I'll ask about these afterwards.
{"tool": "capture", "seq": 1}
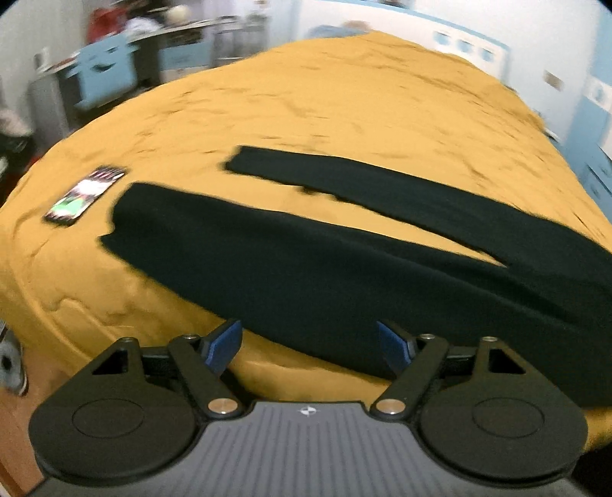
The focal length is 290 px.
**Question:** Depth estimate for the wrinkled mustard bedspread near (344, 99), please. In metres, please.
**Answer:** Roughly 0.705 meters from the viewpoint.

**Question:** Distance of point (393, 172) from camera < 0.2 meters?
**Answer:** No

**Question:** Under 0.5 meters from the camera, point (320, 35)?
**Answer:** No

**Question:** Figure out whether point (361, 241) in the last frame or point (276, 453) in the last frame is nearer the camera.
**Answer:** Point (276, 453) in the last frame.

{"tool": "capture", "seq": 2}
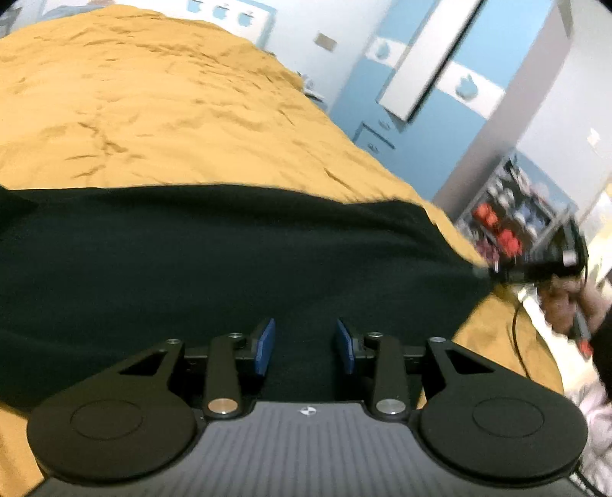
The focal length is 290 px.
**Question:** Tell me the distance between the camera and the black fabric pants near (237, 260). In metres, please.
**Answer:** It's roughly 0.189 meters from the lens.

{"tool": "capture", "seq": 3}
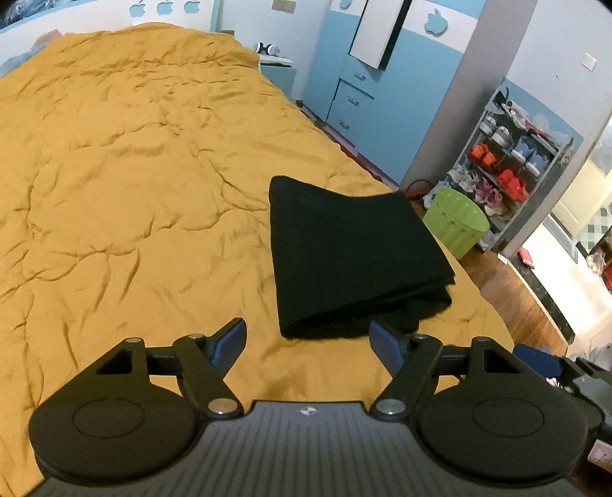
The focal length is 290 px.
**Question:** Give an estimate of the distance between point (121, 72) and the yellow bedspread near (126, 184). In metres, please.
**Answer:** My estimate is 0.815 meters.

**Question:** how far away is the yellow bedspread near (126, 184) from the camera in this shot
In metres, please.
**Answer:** That's 0.368 meters.

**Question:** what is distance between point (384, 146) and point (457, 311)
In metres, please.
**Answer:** Looks like 1.377 meters.

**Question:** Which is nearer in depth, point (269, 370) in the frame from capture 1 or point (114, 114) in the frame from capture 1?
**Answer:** Looks like point (269, 370) in the frame from capture 1.

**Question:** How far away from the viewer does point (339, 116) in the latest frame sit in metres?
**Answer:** Point (339, 116) in the latest frame sits about 1.731 meters away.

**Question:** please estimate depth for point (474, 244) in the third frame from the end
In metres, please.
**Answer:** Looks like 0.317 meters.

